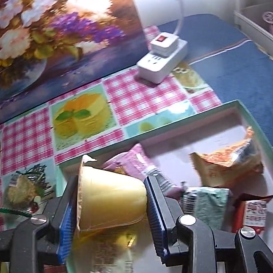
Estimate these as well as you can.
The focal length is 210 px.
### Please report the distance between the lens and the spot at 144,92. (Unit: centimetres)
36.8

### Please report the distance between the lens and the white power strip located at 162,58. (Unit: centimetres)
36.2

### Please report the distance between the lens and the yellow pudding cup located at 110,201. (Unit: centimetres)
9.9

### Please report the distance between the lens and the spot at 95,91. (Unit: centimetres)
39.3

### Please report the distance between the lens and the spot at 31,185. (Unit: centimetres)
29.2

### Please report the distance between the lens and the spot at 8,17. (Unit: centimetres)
27.3

